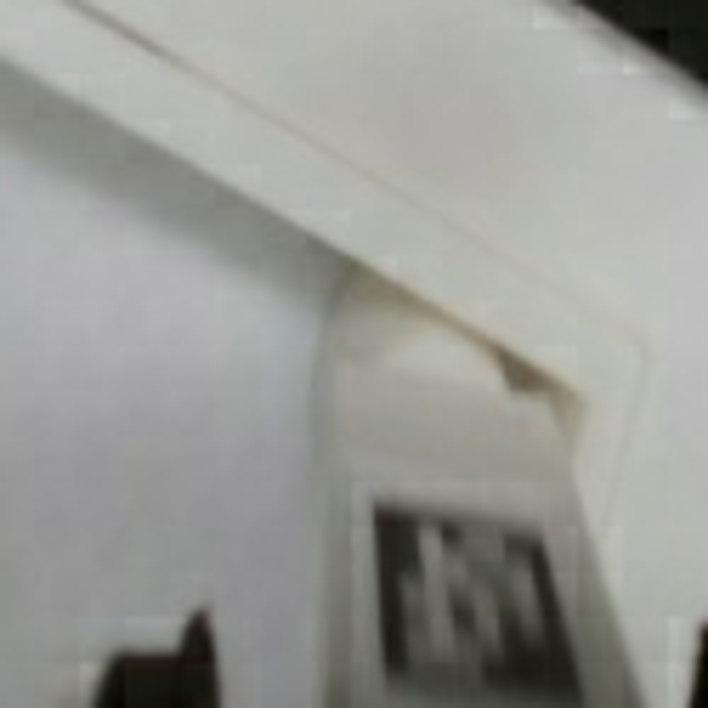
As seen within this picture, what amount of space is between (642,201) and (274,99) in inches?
2.07

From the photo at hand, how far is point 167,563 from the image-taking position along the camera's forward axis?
164 millimetres

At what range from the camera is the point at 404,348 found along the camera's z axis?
134mm

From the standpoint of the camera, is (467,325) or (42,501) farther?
(42,501)

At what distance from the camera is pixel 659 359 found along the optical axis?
0.426 feet

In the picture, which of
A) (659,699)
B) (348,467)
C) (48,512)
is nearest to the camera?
(348,467)

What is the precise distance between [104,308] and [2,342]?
0.056 ft

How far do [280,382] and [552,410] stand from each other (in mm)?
49

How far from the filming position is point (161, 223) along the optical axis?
0.15m

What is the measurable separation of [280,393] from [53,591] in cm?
4.5

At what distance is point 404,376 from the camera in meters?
0.13

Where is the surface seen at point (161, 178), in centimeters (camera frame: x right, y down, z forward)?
(-3.2, -1.6, 15.0)

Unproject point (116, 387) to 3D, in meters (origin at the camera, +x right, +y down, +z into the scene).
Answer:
(-0.041, 0.003, 0.157)

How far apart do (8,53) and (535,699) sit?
8.5 cm

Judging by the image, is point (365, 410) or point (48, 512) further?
point (48, 512)

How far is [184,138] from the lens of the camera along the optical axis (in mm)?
122

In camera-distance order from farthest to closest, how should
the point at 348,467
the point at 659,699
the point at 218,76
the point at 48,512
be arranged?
the point at 48,512
the point at 659,699
the point at 218,76
the point at 348,467

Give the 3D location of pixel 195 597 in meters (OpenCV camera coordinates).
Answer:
(-0.029, 0.025, 0.166)

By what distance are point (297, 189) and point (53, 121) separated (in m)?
0.05

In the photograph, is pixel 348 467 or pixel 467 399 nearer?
pixel 348 467

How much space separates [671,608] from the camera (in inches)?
5.44

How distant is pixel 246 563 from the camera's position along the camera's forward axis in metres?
0.17

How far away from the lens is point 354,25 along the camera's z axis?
11.9 cm
